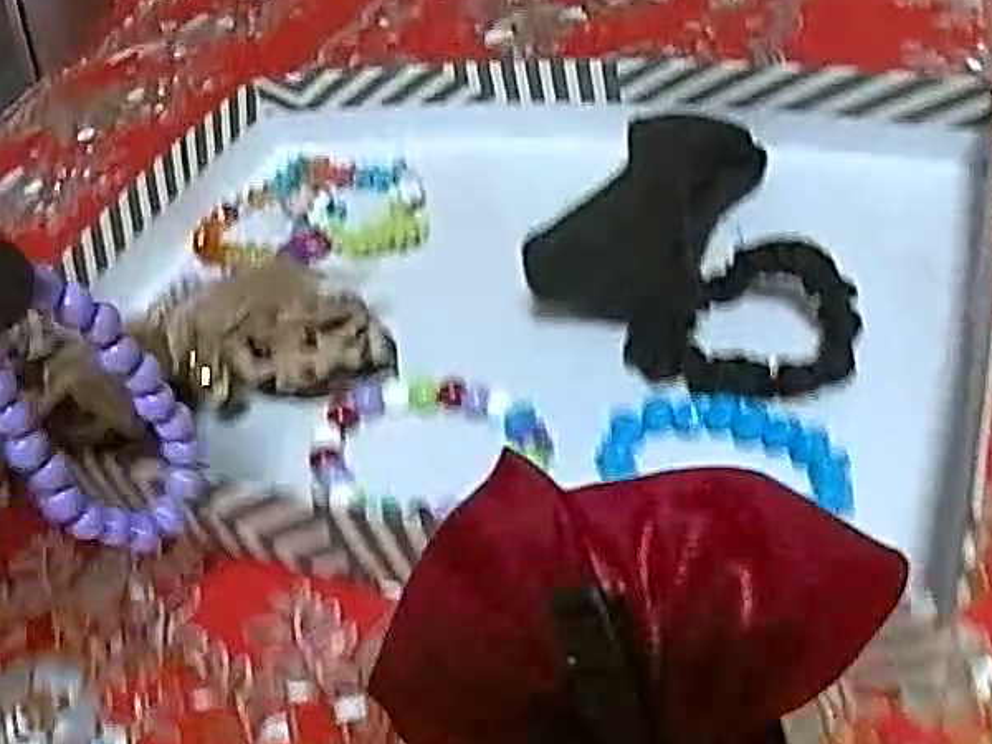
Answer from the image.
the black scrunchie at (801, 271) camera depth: 0.30 meters.
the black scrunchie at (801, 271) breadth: 0.07 meters.
